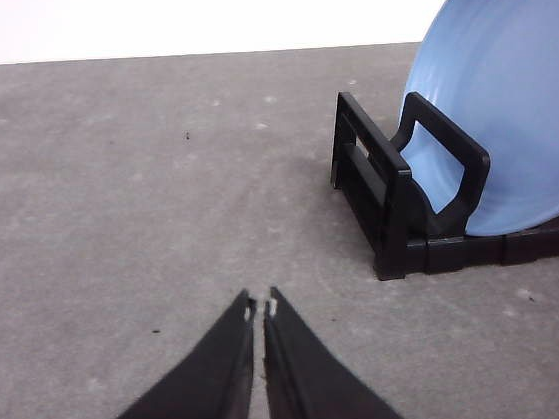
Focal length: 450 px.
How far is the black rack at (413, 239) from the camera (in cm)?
29.6
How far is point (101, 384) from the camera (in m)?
0.233
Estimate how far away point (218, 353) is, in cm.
8.8
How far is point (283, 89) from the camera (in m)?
0.567
